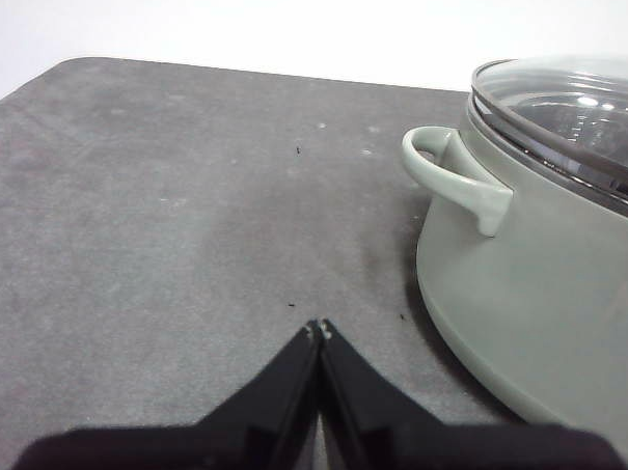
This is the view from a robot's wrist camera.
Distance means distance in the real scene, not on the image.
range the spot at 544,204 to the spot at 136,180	34.3 centimetres
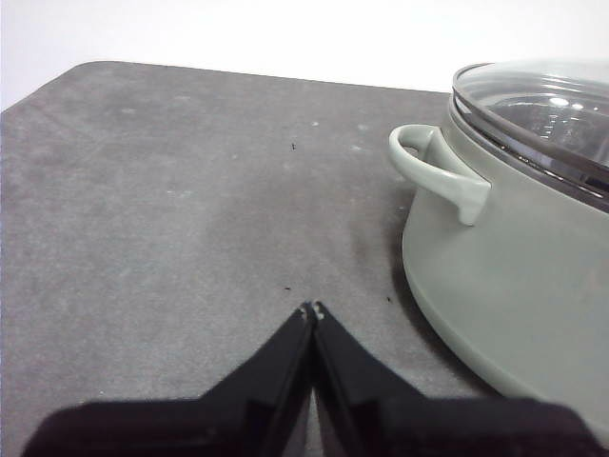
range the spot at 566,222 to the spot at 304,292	17.5 centimetres
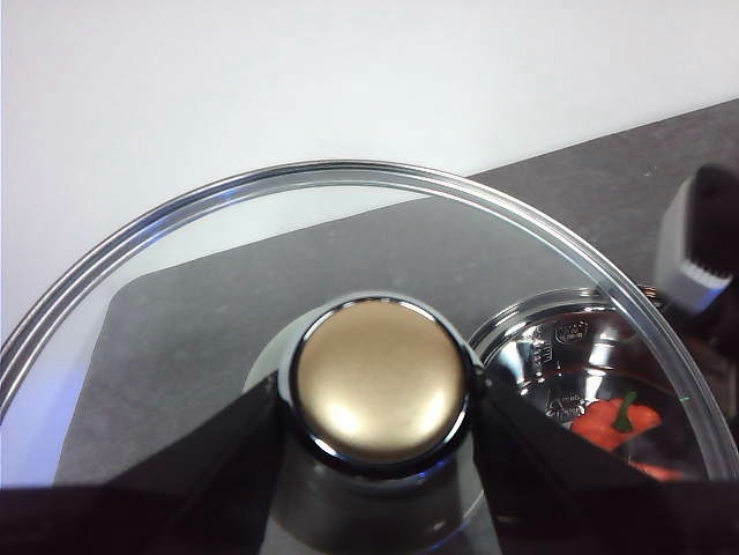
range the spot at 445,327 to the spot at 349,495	4.0 centimetres
